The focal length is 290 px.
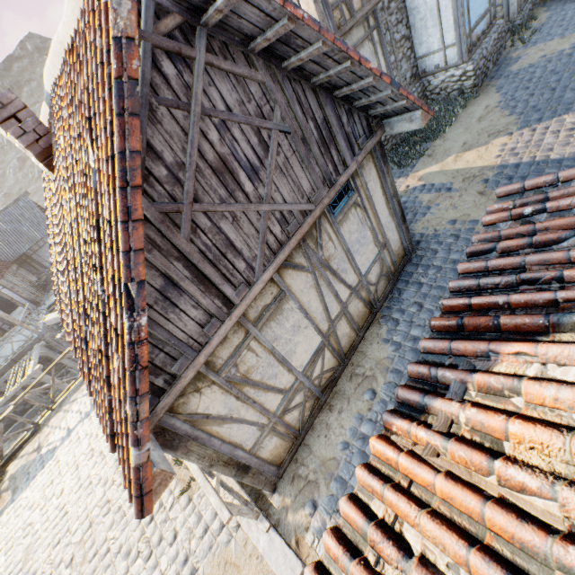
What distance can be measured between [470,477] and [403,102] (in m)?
4.39

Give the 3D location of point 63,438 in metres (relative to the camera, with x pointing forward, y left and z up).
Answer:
(9.01, 7.02, -4.74)

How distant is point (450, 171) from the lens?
8.04 m

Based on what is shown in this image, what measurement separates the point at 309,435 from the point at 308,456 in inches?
13.7

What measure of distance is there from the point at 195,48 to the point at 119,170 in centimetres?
161

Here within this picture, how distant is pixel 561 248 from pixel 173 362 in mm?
3348

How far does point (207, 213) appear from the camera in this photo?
2.99 meters

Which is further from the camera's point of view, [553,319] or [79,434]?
[79,434]

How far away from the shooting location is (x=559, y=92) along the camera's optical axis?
7883 mm

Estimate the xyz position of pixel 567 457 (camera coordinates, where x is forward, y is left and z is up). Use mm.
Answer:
(1184, -1152, -701)

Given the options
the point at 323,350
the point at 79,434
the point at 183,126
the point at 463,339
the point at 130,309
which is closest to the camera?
the point at 463,339

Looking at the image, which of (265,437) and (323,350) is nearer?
(265,437)

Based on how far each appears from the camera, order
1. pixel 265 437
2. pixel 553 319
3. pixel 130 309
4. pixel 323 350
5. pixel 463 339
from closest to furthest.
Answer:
pixel 553 319
pixel 463 339
pixel 130 309
pixel 265 437
pixel 323 350

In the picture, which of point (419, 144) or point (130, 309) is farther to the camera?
point (419, 144)

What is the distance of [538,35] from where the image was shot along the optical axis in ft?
34.5

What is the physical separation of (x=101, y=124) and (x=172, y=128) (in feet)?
2.16

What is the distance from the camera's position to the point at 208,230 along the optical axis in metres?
3.03

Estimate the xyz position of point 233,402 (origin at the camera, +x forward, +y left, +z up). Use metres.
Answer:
(4.00, 0.76, -1.59)

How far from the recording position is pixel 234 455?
4.14 metres

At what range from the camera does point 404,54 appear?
32.4 ft

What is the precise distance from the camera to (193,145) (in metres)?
2.73

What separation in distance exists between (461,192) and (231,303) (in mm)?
6892

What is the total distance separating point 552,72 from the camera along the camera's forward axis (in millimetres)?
8656
